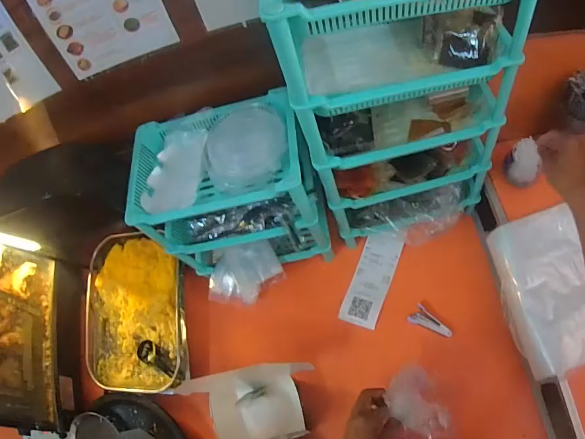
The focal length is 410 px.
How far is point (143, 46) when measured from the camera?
58.6cm

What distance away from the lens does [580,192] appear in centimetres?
45.8

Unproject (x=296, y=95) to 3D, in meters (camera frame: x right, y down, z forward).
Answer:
(0.001, -0.142, 0.456)

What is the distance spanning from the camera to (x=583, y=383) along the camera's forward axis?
54.2 cm

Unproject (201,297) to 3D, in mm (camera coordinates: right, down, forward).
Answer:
(-212, 173, 890)

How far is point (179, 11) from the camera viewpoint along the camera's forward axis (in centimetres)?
54.5

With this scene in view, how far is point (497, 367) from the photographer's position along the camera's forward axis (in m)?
0.693

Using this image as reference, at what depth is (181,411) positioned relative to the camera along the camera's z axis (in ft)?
2.522

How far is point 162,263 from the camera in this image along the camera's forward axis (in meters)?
0.924

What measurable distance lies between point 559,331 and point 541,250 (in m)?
0.164

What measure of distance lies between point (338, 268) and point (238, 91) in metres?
0.421

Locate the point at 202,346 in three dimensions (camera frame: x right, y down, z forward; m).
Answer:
(-0.213, 0.278, 0.864)

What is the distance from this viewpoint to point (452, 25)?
0.475 m

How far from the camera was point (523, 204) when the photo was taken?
713mm
